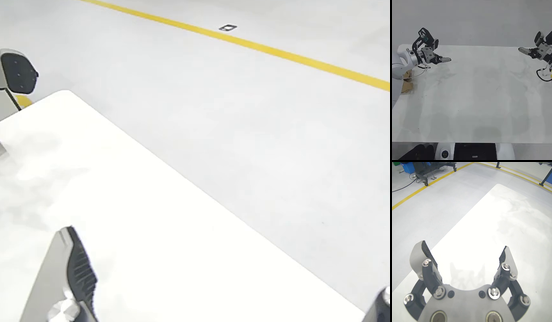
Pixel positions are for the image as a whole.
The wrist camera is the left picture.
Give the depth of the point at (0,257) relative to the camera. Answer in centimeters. Approx. 47.0 cm
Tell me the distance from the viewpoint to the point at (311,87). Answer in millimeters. Approx. 1755 mm
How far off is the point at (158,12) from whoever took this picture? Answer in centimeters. Approx. 302.9 cm
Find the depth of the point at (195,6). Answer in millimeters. Approx. 3040 mm
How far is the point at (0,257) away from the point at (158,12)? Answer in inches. Approx. 116.9 in
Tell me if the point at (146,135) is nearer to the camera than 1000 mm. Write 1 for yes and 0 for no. 0
